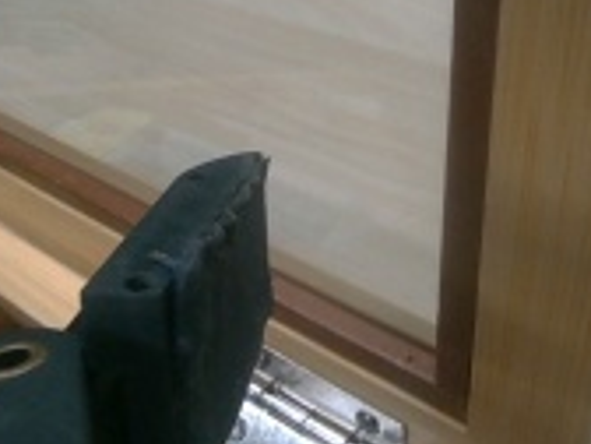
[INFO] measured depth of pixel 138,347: 0.07 m
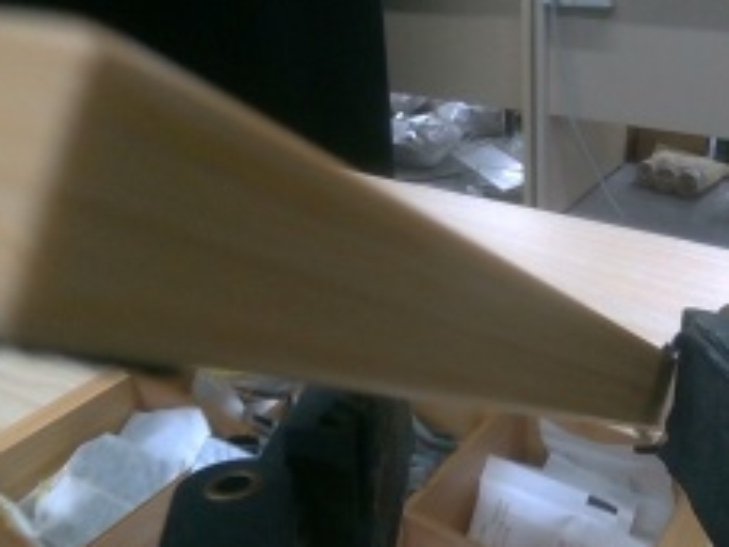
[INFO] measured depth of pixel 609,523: 0.20 m
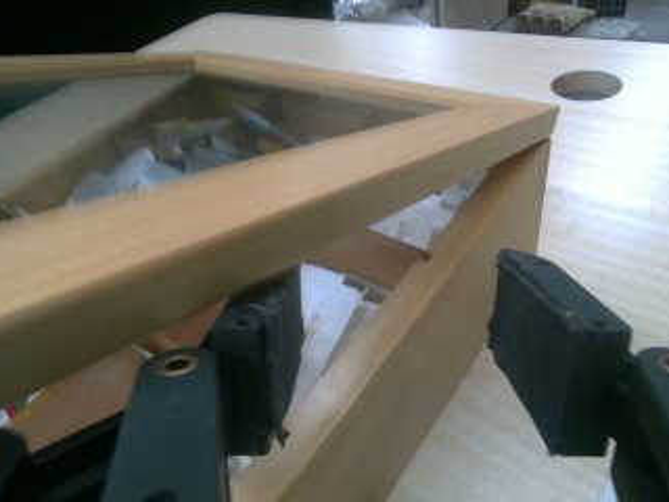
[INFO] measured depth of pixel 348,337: 0.16 m
